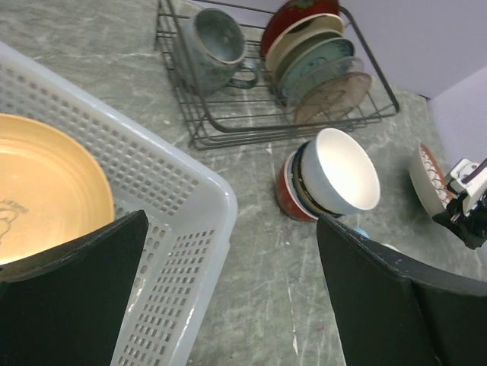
> Can you estimate how far the mug near (214, 38) is from the tan plate near (335, 97) in centimeters? Number only.
22.5
> Which is farther out, the tan plate near (335, 97) or the mug near (214, 38)?
tan plate
> Can the hand, opened 20 centimetres, get around the mug near (214, 38)? (Y/N)
Y
